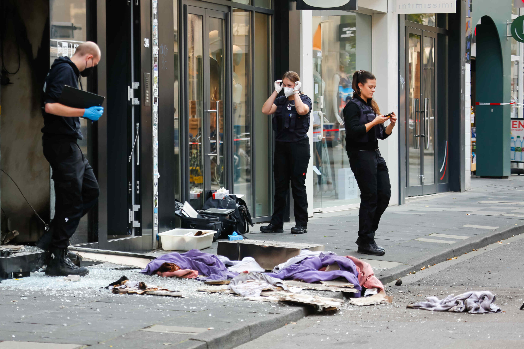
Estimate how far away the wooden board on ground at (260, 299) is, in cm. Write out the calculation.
Endpoints: (243, 297), (278, 299)
Real size ≈ 25.9 cm
Size in pixels = sqrt((278 - 243)^2 + (299 - 297)^2) = 35 px
Focal length ≈ 1400 px
Distance = focal length * real size / size in pixels = 1400 * 25.9 / 35 = 1036.0 cm
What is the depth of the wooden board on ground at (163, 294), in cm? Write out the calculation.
Endpoints: (146, 292), (182, 294)
Real size ≈ 28.1 cm
Size in pixels = sqrt((182 - 146)^2 + (294 - 292)^2) = 36 px
Distance = focal length * real size / size in pixels = 1400 * 28.1 / 36 = 1092.8 cm
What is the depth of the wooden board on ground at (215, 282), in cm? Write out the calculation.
Endpoints: (204, 283), (230, 281)
Real size ≈ 21.4 cm
Size in pixels = sqrt((230 - 204)^2 + (283 - 281)^2) = 26 px
Distance = focal length * real size / size in pixels = 1400 * 21.4 / 26 = 1152.3 cm
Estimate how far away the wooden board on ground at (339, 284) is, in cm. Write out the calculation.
Endpoints: (320, 282), (353, 284)
Real size ≈ 27.0 cm
Size in pixels = sqrt((353 - 320)^2 + (284 - 282)^2) = 33 px
Distance = focal length * real size / size in pixels = 1400 * 27.0 / 33 = 1145.5 cm
